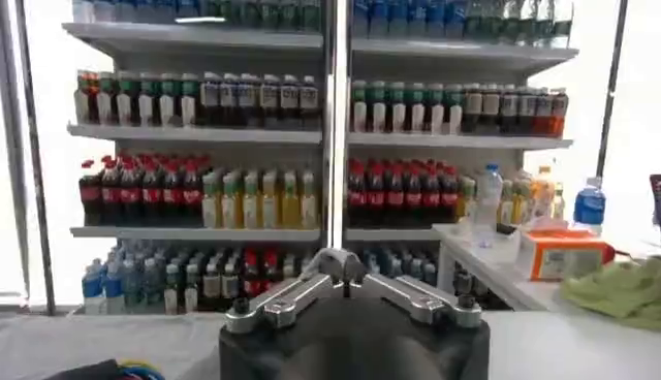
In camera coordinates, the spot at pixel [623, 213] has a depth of 2.00m.
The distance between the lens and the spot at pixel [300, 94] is 1.25m.
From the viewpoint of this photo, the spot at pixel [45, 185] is 1.83m away.
